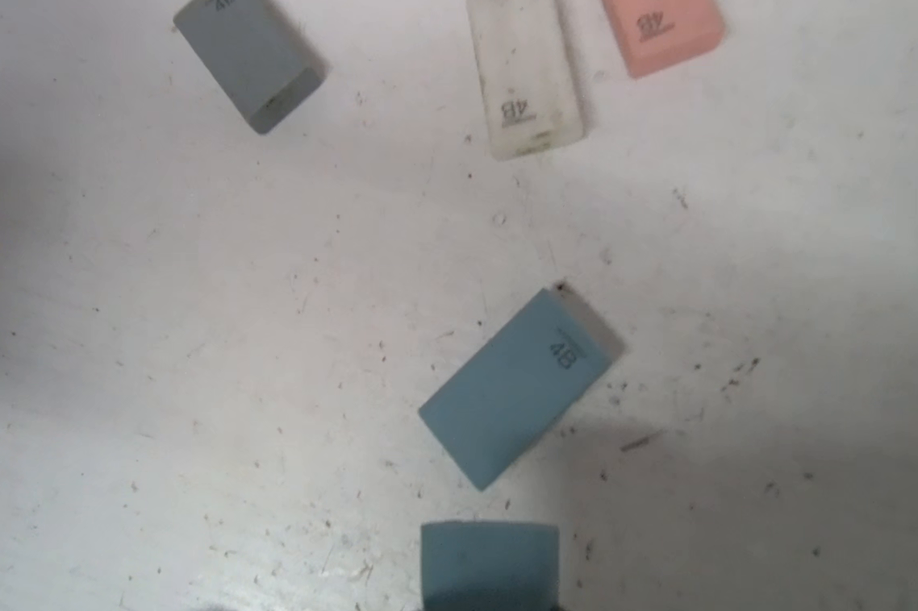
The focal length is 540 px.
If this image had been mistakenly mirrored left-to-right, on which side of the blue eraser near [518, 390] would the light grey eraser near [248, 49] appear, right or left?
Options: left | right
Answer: right
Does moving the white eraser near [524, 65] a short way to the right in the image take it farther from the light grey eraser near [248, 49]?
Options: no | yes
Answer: yes
